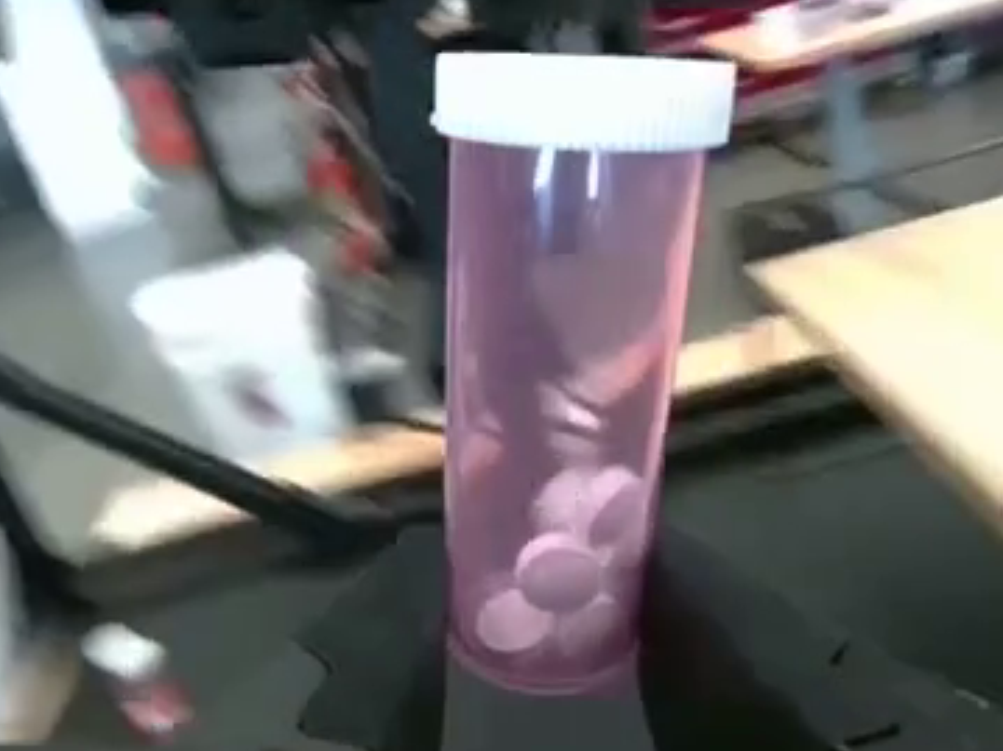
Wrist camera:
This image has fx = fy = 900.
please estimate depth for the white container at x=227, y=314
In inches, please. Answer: 92.7 inches
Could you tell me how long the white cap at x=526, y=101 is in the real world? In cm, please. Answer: 2.5 centimeters
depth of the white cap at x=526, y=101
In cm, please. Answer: 7.3 centimeters
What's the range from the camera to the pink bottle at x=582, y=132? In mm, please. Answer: 73 millimeters
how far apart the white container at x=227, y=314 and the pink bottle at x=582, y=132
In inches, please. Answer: 93.1 inches
